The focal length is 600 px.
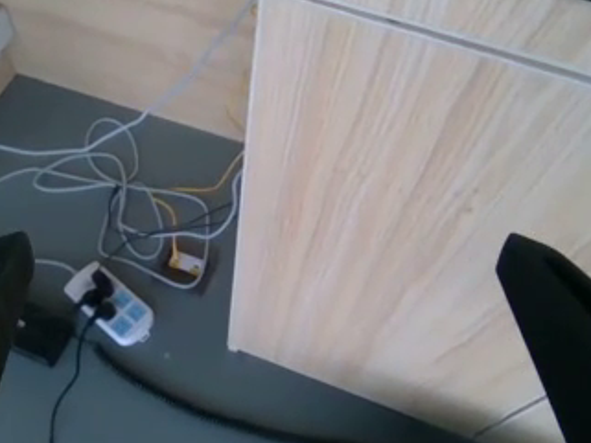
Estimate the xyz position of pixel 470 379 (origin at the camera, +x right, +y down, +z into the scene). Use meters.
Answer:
(0.220, 0.202, 0.787)

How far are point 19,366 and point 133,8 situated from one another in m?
0.614

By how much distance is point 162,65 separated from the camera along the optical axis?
3.597 feet

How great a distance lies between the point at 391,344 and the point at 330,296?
0.115 metres

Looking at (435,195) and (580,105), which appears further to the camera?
(435,195)

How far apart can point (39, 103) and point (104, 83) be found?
0.141 meters

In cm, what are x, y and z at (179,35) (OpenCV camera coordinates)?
(-19.5, -30.9, 103.2)

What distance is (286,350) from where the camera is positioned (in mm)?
883

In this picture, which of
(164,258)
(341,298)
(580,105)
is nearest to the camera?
(580,105)

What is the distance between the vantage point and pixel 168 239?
1.068 meters

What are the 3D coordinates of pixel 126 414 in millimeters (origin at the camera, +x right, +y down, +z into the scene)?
(-261, 299, 902)

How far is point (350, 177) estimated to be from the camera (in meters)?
0.543

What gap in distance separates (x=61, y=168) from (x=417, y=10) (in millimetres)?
880

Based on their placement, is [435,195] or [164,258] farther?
[164,258]

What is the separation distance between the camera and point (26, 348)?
2.965 feet

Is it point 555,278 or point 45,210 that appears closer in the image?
point 555,278

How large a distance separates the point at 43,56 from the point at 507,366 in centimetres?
97.9

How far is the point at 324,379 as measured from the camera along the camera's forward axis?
36.67 inches

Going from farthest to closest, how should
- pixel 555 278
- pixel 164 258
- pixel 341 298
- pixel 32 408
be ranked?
pixel 164 258 > pixel 32 408 > pixel 341 298 > pixel 555 278

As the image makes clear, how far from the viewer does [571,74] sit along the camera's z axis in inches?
16.09

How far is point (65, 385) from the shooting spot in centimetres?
91.1

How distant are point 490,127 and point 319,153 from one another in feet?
0.452

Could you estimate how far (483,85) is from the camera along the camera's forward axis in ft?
1.417
